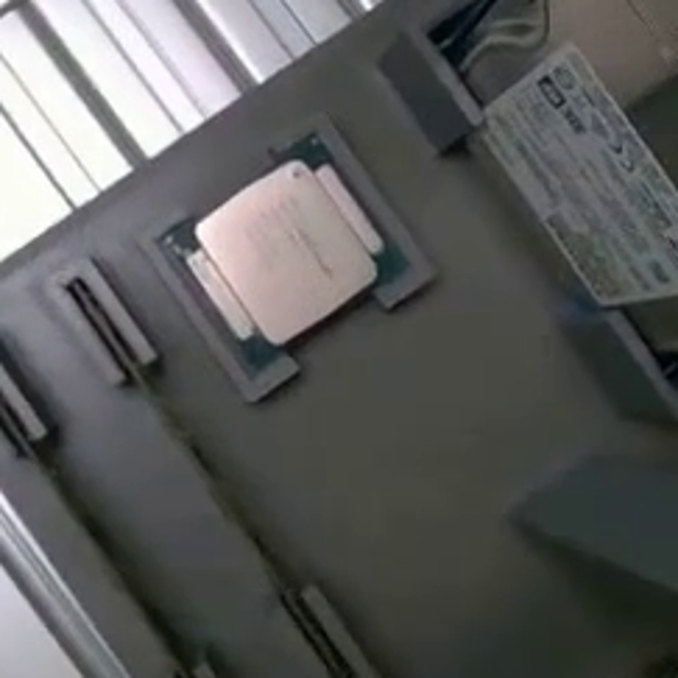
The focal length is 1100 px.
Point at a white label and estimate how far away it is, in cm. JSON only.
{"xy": [562, 138], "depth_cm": 25.7}
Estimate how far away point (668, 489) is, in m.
0.25
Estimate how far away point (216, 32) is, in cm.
33.3
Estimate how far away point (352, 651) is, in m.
0.30
